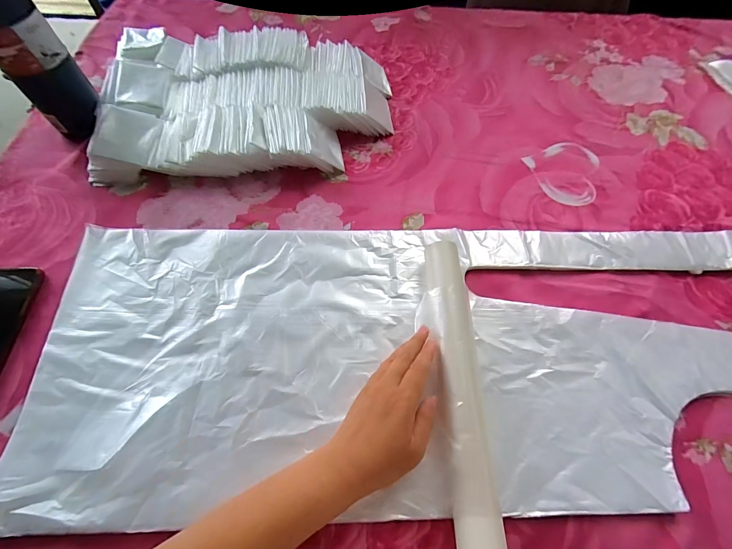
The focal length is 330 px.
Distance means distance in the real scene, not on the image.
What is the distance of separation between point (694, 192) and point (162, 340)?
730mm

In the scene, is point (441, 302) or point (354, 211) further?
point (354, 211)

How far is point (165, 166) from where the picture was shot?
442 mm

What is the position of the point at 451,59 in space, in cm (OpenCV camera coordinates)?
(15.8, -39.8, 60.9)

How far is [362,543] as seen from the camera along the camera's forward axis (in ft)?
0.946

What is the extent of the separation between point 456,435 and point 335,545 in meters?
0.143

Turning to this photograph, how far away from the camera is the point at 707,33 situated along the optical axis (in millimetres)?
667

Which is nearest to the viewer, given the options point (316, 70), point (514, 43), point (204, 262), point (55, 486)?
point (55, 486)

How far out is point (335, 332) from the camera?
0.365 meters

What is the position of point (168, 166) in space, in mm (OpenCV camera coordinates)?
(-265, -144, 441)

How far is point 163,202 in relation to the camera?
0.443m

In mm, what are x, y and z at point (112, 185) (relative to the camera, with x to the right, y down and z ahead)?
(-346, -121, 450)

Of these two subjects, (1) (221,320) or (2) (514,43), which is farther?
(2) (514,43)

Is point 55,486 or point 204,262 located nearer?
point 55,486

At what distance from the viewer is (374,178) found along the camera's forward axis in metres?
0.476

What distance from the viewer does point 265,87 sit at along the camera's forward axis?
485mm

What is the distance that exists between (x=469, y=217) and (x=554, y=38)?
0.491m

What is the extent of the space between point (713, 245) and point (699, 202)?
81mm

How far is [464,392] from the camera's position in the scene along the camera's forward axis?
0.310m

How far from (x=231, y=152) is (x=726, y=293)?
0.650 m

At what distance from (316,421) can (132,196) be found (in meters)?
0.383

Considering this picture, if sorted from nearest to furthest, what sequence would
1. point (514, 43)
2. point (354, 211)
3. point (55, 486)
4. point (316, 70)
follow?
point (55, 486) < point (354, 211) < point (316, 70) < point (514, 43)

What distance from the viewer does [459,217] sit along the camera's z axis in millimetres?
450
